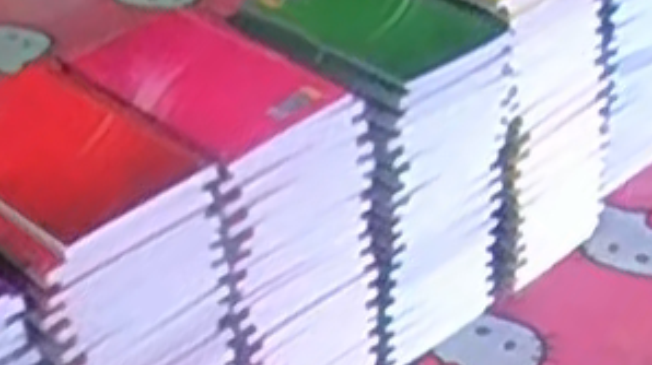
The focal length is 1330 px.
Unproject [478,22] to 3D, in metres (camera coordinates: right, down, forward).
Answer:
(0.080, -0.084, 0.696)

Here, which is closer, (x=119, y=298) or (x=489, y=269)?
(x=119, y=298)

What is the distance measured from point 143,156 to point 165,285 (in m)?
0.059

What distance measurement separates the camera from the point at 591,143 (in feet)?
2.716

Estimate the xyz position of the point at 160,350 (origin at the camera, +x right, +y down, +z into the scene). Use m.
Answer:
(-0.075, 0.076, 0.613)

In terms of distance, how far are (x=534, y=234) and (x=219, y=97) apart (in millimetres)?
255

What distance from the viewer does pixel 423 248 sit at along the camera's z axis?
0.731 meters

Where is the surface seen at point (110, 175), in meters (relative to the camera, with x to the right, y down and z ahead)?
(-0.097, -0.003, 0.609)

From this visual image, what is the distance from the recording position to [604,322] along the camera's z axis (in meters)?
0.800

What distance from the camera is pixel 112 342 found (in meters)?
0.587

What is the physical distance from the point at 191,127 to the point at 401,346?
0.212 metres

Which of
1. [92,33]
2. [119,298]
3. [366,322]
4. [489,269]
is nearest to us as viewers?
[119,298]

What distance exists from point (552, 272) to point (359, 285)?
171 millimetres

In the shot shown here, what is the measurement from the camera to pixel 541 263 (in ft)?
2.708

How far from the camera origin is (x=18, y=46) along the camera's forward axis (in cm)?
111.2

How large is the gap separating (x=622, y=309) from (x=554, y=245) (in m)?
0.058

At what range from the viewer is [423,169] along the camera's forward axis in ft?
2.283

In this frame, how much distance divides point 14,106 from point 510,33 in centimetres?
25.9

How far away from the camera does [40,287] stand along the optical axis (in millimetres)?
552

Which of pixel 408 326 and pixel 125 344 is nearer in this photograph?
pixel 125 344

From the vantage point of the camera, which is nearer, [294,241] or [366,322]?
[294,241]

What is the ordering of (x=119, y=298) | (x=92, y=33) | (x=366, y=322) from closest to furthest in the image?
(x=119, y=298) < (x=366, y=322) < (x=92, y=33)

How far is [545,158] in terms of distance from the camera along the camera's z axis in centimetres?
79.1
